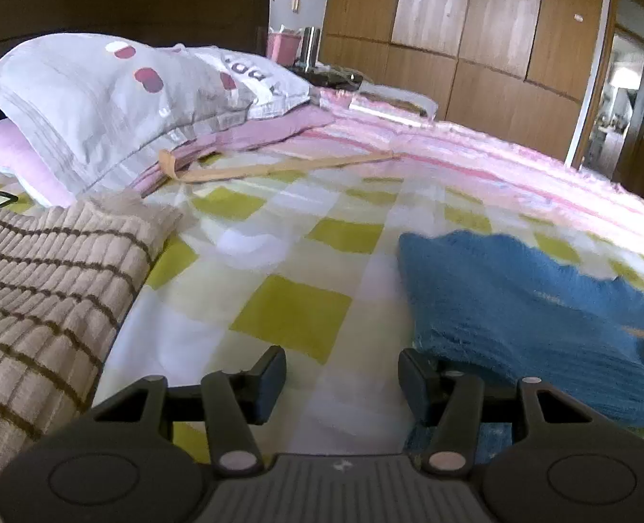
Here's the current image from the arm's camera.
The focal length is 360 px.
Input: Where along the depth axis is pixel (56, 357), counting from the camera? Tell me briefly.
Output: Relative to the camera, pixel (56, 357) sits at a depth of 120 millimetres.
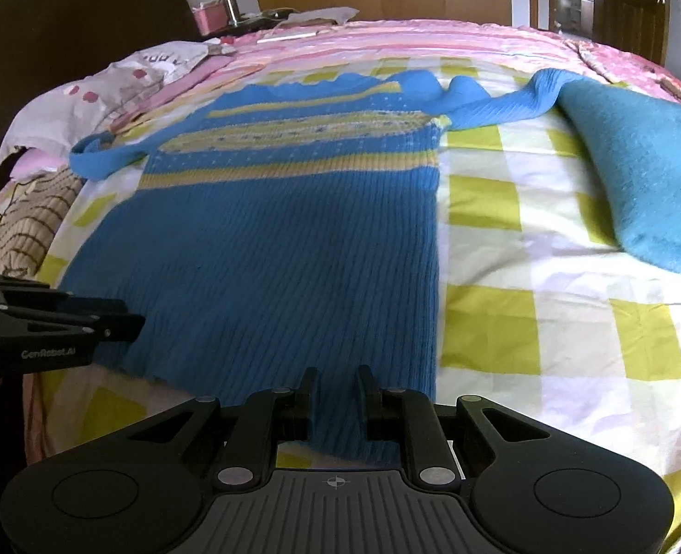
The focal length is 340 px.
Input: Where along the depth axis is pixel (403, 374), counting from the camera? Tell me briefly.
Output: Relative to the camera, pixel (403, 374) sits at a depth of 159 millimetres.
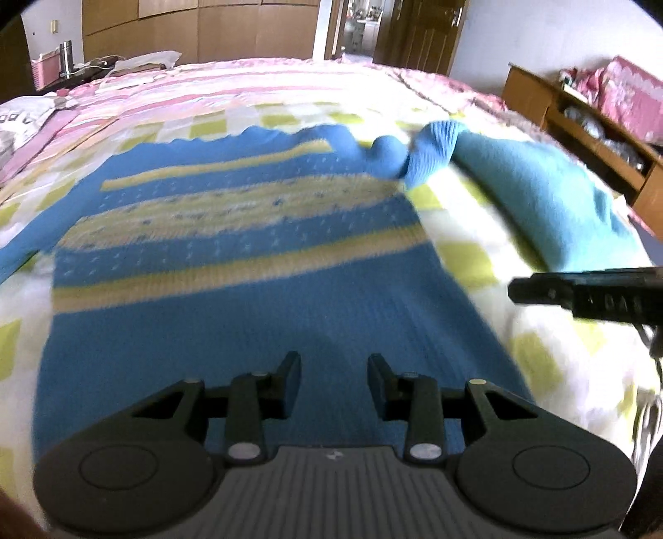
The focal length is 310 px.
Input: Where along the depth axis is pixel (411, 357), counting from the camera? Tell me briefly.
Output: Relative to the camera, pixel (411, 357) sits at a depth of 195 millimetres.
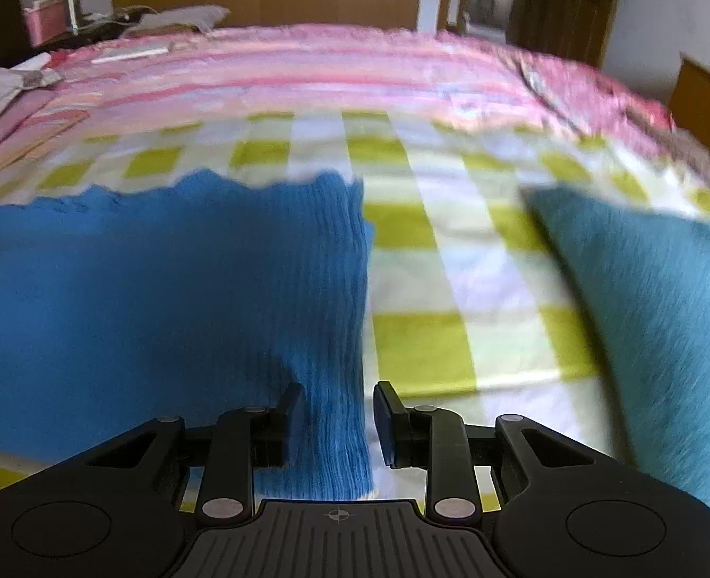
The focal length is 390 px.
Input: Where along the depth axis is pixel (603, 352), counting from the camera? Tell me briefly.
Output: Relative to the camera, pixel (603, 352) sits at a depth of 225 millimetres.
